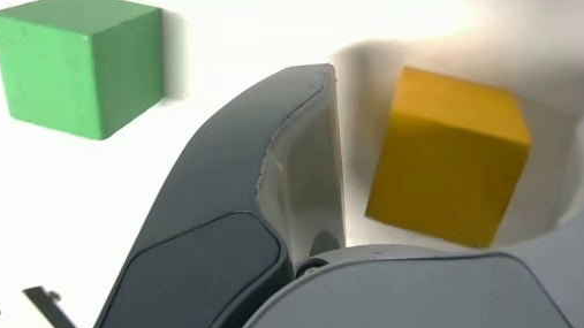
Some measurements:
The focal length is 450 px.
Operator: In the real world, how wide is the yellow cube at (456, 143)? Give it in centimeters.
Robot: About 3.9 cm.
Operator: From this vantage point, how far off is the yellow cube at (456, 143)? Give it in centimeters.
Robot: About 12.7 cm.
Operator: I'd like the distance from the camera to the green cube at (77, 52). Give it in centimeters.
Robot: About 14.6 cm.
